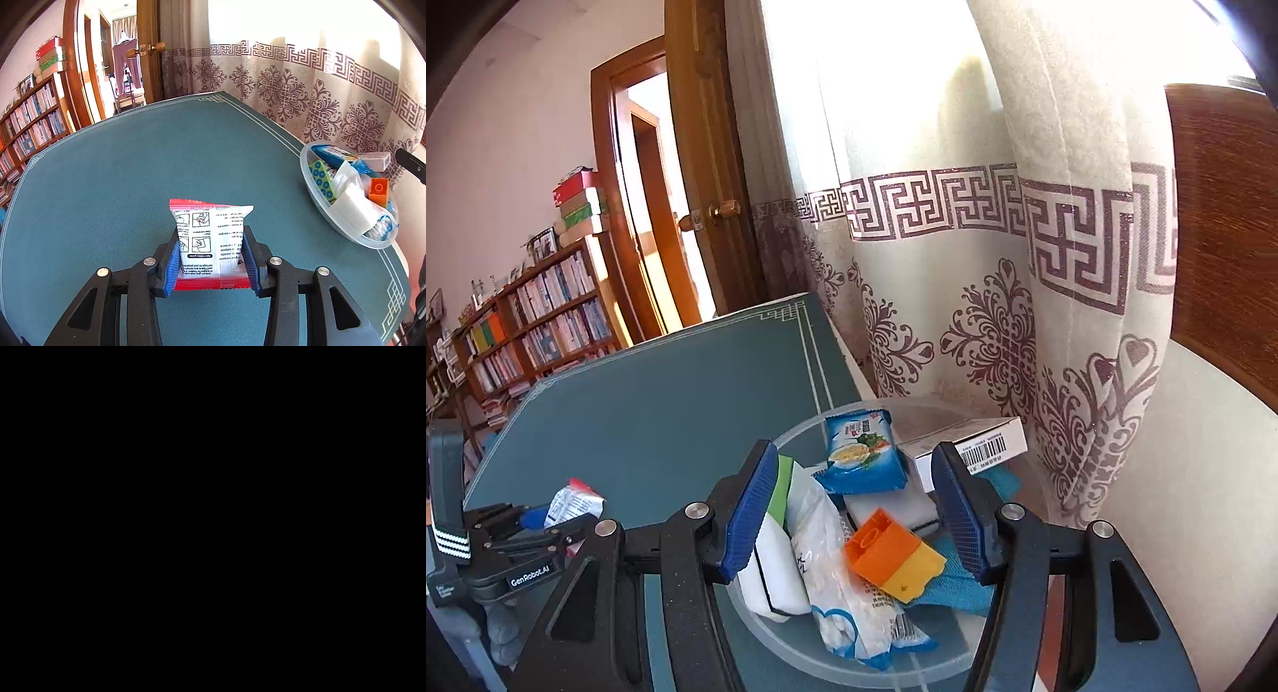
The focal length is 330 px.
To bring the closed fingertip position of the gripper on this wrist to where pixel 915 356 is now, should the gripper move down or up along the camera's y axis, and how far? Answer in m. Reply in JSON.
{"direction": "up", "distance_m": 0.040}

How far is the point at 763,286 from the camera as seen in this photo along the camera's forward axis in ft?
3.685

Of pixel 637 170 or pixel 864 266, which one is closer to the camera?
pixel 864 266

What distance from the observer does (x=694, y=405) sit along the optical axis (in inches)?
15.00

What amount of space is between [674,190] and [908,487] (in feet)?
10.072

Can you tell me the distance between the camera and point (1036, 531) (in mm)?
63

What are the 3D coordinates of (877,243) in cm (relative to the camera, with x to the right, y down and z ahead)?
(1.8, -8.7, 23.2)

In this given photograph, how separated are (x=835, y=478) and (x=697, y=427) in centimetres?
22.9

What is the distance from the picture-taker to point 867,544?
144mm

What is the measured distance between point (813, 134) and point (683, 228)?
0.565 meters

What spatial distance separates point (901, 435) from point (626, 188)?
5.718 ft

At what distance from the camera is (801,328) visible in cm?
51.9

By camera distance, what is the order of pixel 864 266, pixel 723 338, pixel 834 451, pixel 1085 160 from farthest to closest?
1. pixel 723 338
2. pixel 864 266
3. pixel 834 451
4. pixel 1085 160

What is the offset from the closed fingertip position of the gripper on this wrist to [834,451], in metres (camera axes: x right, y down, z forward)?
(-0.014, 0.024, 0.085)

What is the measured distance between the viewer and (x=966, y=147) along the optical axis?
0.191 m

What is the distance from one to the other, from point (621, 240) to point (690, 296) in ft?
3.831

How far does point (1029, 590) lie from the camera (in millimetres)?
46

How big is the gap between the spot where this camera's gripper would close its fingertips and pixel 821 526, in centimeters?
7.5

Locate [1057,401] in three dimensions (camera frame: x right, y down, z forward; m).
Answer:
(0.113, 0.022, 0.154)

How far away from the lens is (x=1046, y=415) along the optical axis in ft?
0.564

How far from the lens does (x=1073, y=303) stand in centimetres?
11.9

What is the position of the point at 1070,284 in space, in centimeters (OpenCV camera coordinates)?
(9.4, -3.3, 11.7)

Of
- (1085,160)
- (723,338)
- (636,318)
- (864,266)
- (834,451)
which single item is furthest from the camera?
(636,318)

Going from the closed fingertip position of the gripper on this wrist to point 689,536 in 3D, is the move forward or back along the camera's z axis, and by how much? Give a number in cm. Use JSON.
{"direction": "back", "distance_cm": 6.5}

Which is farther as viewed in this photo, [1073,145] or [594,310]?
[594,310]

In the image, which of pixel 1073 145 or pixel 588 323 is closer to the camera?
pixel 1073 145

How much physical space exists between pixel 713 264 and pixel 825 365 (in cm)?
55.6
